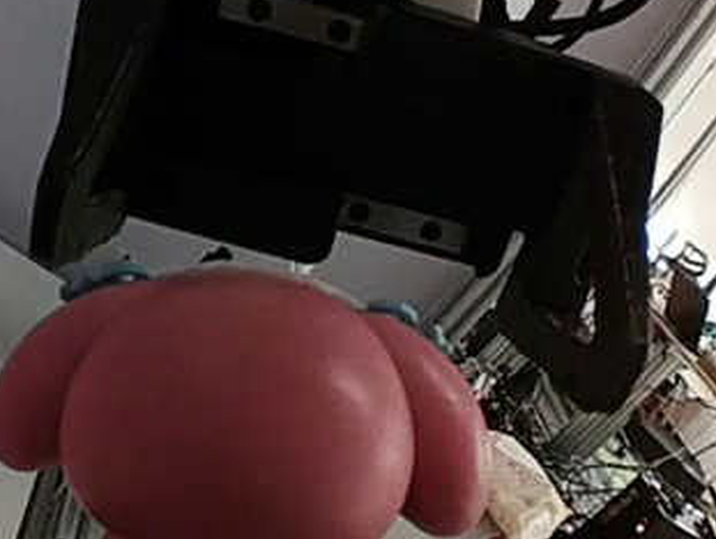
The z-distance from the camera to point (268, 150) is 0.19 metres.
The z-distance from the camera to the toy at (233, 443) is 0.07 metres.
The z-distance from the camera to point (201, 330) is 0.07 metres.
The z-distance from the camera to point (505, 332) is 0.19 metres.
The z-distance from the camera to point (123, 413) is 0.07 metres.
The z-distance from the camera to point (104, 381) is 0.07 metres.
